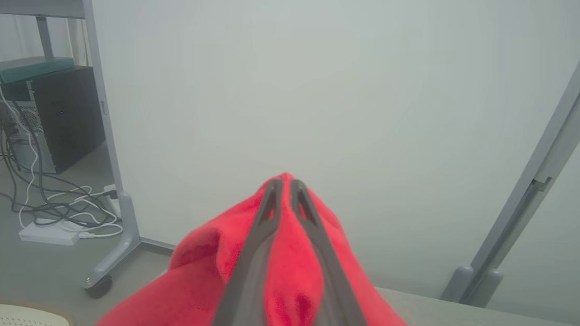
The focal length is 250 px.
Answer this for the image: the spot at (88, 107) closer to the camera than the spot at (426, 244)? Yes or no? No
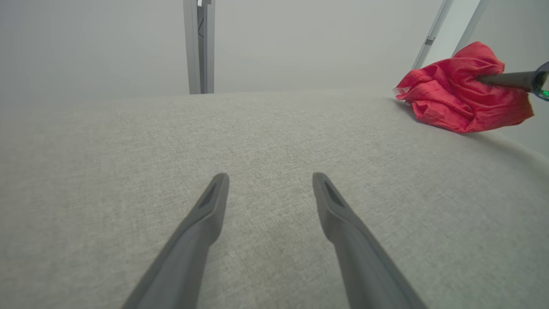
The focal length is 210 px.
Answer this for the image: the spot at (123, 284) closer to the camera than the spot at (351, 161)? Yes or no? Yes
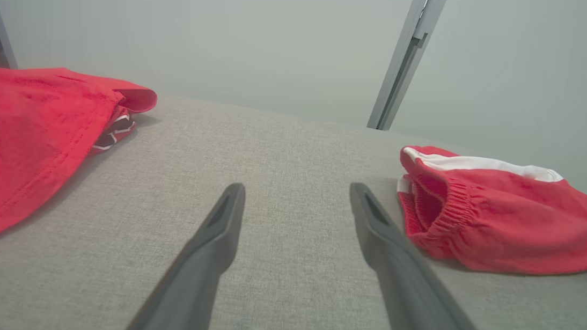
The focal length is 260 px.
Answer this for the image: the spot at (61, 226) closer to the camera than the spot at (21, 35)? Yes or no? Yes
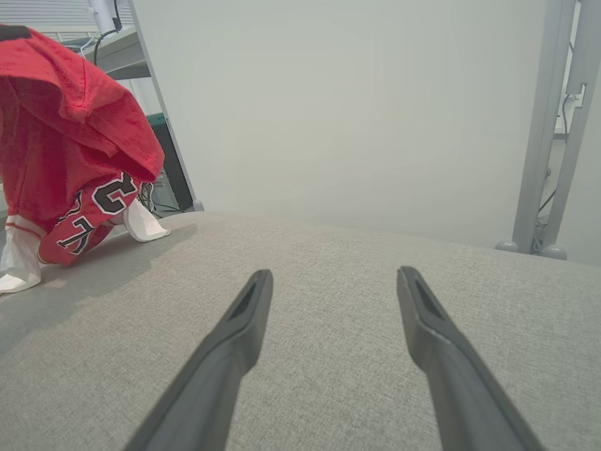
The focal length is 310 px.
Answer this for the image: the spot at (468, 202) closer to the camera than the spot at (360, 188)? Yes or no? Yes
